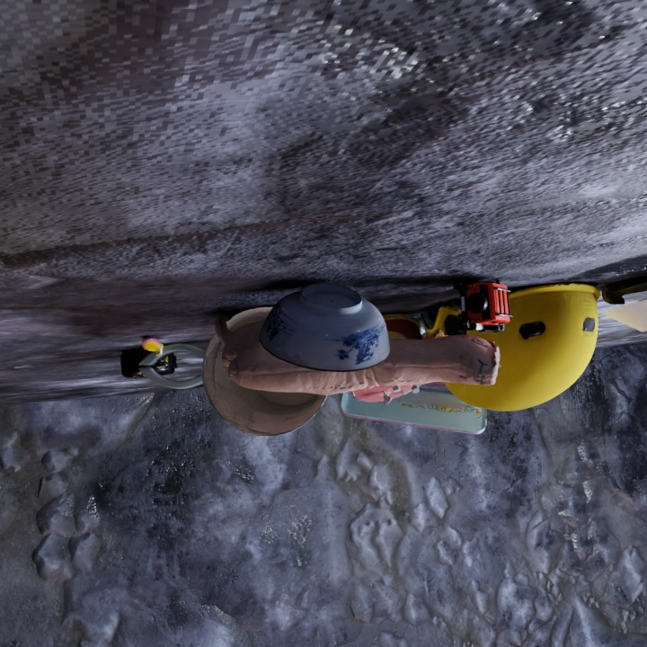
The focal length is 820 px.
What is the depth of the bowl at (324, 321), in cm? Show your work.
Edge pixels: (259, 335), (388, 335)
Real size ≈ 11.1 cm
Size in the image = 388 - 259 = 129 px
Distance from the camera = focal length * real size / size in the image = 820 * 11.1 / 129 = 70.6 cm
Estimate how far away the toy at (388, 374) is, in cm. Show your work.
Edge pixels: (222, 350), (497, 374)
Real size ≈ 26.6 cm
Size in the image = sqrt((497 - 222)^2 + (374 - 350)^2) = 276 px
Distance from the camera = focal length * real size / size in the image = 820 * 26.6 / 276 = 79.0 cm
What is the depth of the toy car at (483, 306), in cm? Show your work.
Edge pixels: (461, 306), (509, 306)
Real size ≈ 4.8 cm
Size in the image = 509 - 461 = 48 px
Distance from the camera = focal length * real size / size in the image = 820 * 4.8 / 48 = 82.0 cm
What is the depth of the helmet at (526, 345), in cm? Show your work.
Edge pixels: (469, 404), (594, 286)
Real size ≈ 21.3 cm
Size in the image = sqrt((594 - 469)^2 + (404 - 286)^2) = 172 px
Distance from the camera = focal length * real size / size in the image = 820 * 21.3 / 172 = 101.5 cm
